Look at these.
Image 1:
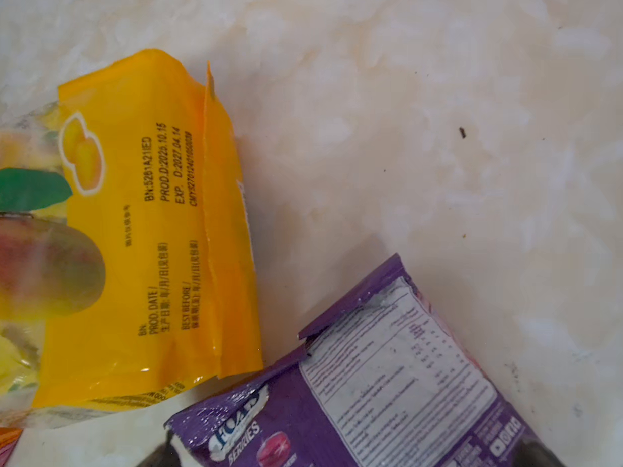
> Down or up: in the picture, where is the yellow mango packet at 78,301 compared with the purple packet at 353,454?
up
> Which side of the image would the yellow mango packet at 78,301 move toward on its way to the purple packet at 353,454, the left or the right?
right
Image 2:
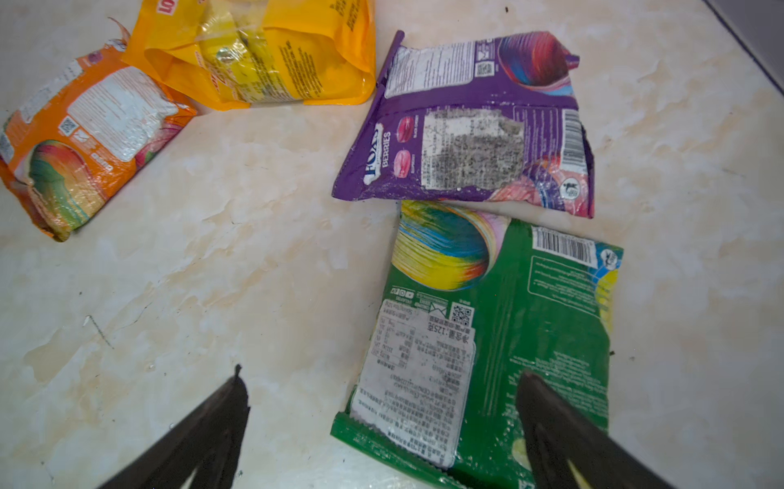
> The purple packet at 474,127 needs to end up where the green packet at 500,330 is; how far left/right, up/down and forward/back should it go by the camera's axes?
right 0.2 inches; down 4.3 inches; back 0.9 inches
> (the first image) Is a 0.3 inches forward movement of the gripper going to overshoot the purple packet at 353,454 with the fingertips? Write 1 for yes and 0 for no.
0
